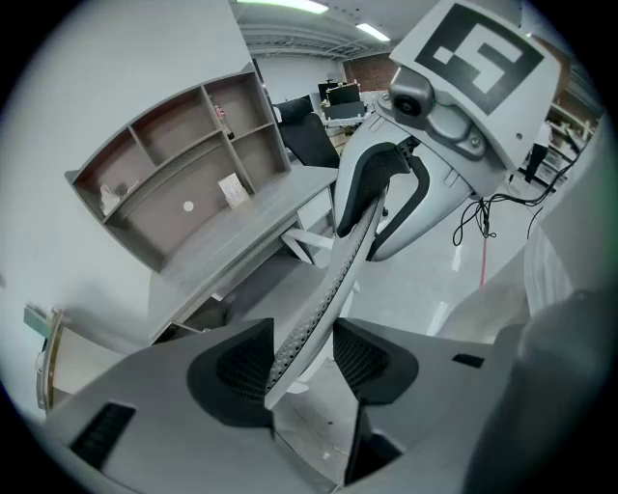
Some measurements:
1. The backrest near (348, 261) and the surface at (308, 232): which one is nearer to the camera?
backrest near (348, 261)
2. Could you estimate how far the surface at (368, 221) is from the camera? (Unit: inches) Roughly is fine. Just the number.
5
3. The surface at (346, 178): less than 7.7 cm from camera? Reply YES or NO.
NO
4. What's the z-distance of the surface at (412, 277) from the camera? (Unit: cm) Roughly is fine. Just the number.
88
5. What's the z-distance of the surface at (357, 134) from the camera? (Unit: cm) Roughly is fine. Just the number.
9
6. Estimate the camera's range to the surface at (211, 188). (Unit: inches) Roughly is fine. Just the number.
25
